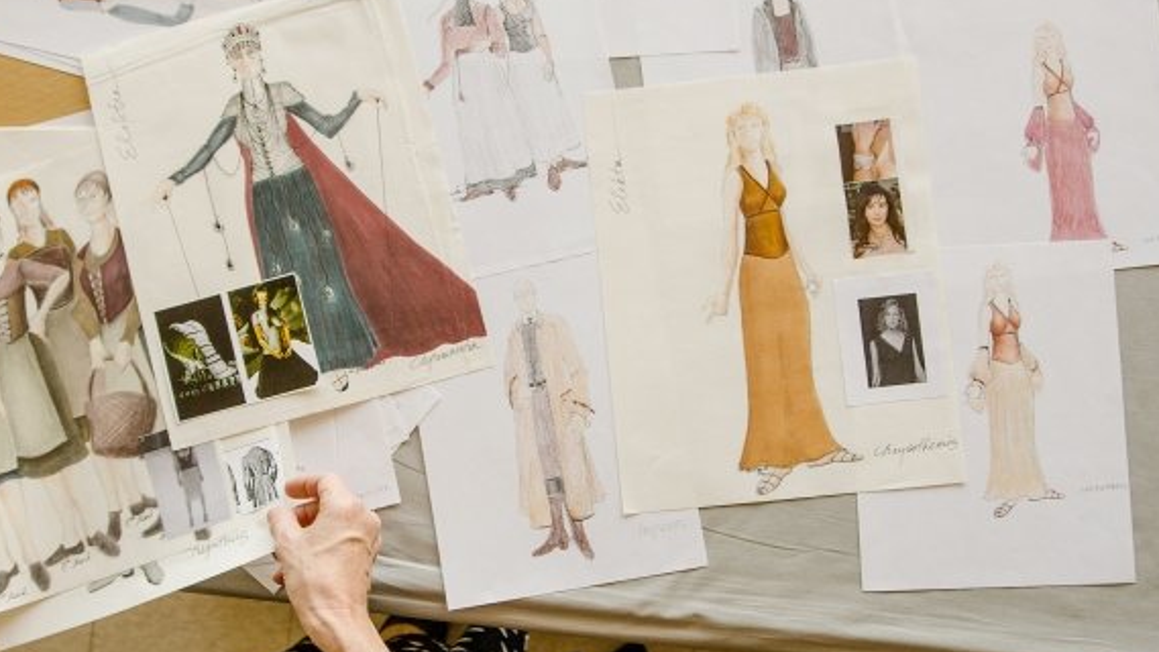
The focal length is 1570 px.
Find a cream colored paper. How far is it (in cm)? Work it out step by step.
Pixel: (691, 274)
Opposite edges: (744, 78), (752, 502)
Span in pixels = √((752 − 744)² + (502 − 78)²) = 424 px
Actual span ≈ 34.8 cm
Distance from the camera = focal length × actual span ÷ span in pixels = 1570 × 34.8 ÷ 424 = 128.9 cm
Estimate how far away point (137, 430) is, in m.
1.278
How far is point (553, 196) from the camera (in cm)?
128.7
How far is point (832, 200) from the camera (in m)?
1.288
